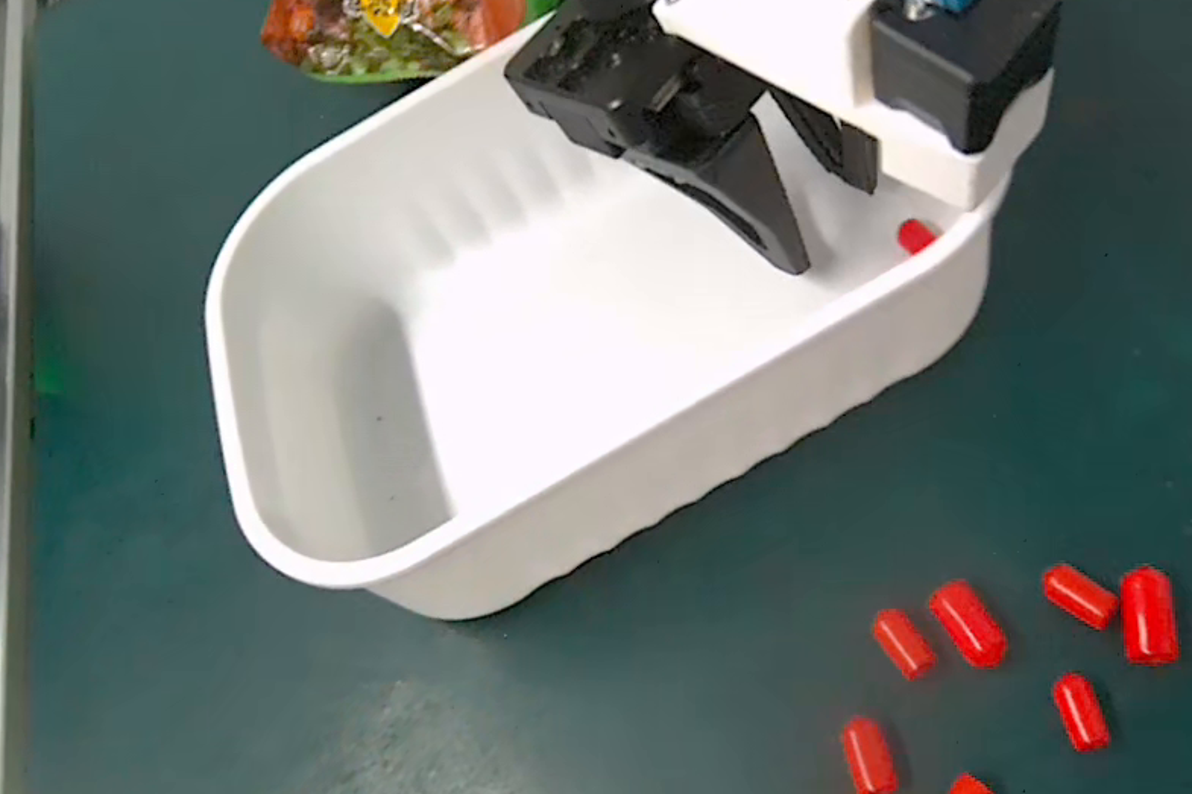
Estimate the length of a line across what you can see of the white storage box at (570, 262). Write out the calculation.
Real size: about 17.1 cm
Edge pixels: (460, 69), (702, 492)
Size in pixels = sqrt((702 - 460)^2 + (492 - 69)^2) = 487 px
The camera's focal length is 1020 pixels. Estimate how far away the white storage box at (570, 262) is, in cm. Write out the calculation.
Distance = focal length * real size / size in pixels = 1020 * 17.1 / 487 = 35.8 cm
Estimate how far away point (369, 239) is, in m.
0.388
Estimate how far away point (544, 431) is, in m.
0.367
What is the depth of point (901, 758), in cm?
28.7
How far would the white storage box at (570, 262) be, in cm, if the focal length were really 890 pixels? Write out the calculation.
Distance = focal length * real size / size in pixels = 890 * 17.1 / 487 = 31.3 cm
